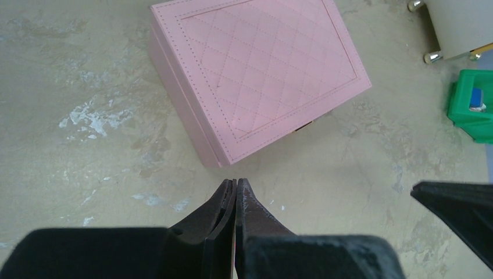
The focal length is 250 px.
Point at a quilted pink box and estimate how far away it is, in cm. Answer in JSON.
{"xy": [256, 59], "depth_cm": 27.4}
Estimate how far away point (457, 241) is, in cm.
56.8
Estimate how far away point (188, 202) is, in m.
0.33
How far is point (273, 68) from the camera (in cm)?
28.2
